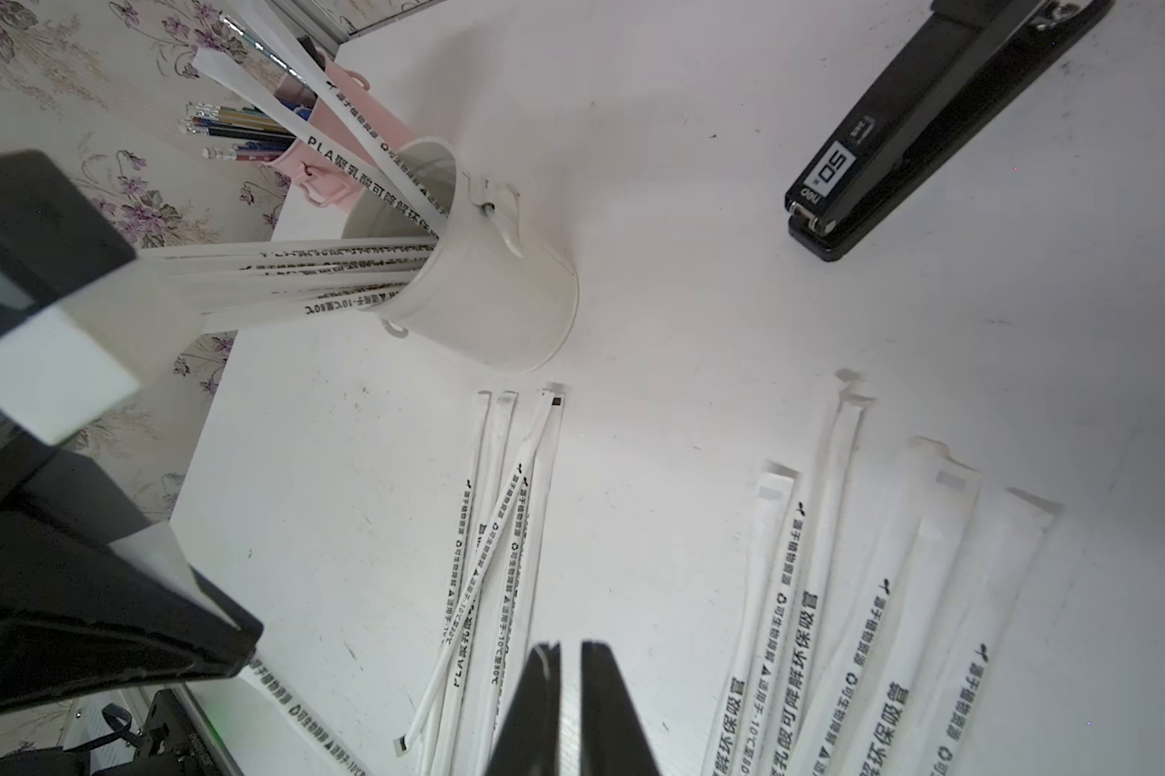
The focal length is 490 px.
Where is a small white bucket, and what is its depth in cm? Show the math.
Position in the image: (488, 299)
Opposite edges: (448, 348), (503, 188)
Size in the image = sqrt((503 - 448)^2 + (348 - 188)^2) = 169 px
Physical size: about 8.8 cm
Depth = focal length * physical size / size in the image = 490 * 8.8 / 169 = 25.5 cm
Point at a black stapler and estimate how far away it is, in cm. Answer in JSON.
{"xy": [1014, 7], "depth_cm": 18.4}
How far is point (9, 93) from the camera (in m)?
0.49
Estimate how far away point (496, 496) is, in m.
0.32
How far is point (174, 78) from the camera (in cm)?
58.6
